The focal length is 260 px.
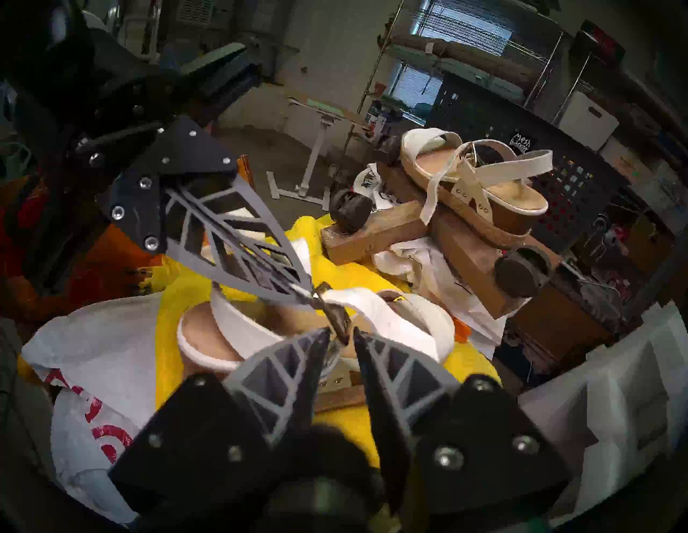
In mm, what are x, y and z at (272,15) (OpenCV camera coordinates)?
(-755, -2715, 2448)

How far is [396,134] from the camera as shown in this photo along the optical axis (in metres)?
2.252

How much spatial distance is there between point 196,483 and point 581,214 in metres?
0.731

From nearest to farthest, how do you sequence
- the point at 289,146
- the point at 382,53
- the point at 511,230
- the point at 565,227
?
the point at 511,230, the point at 565,227, the point at 382,53, the point at 289,146

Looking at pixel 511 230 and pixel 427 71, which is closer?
pixel 511 230

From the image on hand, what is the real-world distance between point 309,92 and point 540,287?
10.949 ft

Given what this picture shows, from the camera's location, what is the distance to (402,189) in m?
0.406

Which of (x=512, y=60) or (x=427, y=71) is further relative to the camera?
(x=427, y=71)

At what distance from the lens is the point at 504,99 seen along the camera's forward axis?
0.508 m

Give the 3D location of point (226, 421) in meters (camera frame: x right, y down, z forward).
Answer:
(-0.025, 0.035, 0.052)

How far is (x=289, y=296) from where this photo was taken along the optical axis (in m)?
0.137

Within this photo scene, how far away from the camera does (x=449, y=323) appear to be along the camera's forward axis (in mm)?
247

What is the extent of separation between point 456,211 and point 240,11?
138.56 inches

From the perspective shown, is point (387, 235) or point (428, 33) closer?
point (387, 235)

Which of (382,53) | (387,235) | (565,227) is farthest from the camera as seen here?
(382,53)

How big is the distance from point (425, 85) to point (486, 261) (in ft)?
7.694

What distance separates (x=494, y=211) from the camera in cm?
27.0

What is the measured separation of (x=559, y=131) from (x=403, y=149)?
38.2cm

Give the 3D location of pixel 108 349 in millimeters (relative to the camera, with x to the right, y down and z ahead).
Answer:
(-165, 64, 158)

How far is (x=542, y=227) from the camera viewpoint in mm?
560

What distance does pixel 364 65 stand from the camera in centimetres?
238.3

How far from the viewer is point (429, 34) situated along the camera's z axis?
6.331 ft

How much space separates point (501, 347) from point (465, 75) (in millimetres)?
1875
